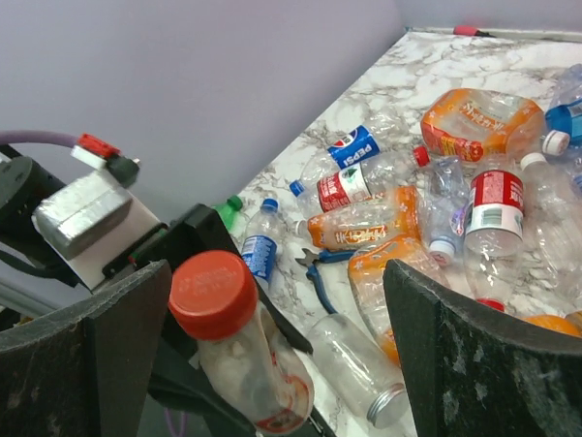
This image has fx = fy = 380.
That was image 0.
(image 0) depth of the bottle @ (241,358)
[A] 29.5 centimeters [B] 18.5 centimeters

[B]

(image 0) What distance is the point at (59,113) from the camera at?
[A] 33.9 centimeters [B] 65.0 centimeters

[B]

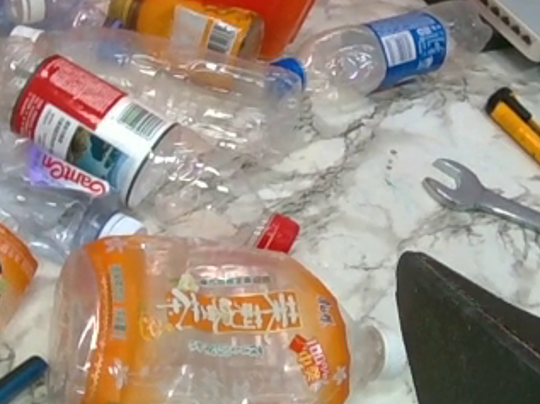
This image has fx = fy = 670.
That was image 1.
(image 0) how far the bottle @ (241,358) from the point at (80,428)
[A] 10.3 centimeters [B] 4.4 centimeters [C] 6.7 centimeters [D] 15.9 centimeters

[A]

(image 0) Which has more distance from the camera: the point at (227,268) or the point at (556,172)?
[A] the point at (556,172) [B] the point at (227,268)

[A]

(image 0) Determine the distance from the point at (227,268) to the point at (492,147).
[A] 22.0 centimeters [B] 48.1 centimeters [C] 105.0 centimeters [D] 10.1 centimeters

[B]

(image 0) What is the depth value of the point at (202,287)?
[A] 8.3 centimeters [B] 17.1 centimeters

[B]

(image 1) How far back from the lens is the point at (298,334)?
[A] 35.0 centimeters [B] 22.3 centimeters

[A]

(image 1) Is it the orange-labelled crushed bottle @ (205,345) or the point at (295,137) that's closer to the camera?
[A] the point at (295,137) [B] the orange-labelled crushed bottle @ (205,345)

[B]

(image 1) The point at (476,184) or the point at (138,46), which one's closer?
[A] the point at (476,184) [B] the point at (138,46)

[B]

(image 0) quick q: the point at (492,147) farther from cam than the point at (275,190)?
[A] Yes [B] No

[B]

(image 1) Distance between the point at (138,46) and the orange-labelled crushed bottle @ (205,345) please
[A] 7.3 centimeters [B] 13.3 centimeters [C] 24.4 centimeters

[C]

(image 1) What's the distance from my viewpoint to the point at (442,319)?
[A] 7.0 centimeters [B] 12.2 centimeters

[B]

